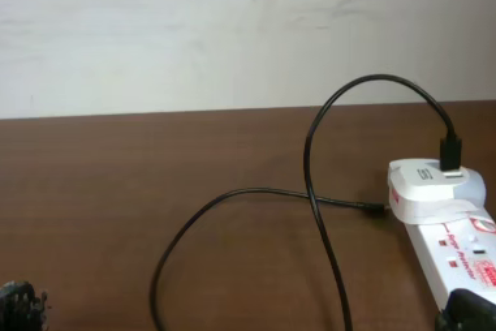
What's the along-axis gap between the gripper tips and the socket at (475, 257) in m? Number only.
0.173
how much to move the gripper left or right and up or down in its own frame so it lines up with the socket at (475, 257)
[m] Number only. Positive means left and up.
[-0.166, -0.123]
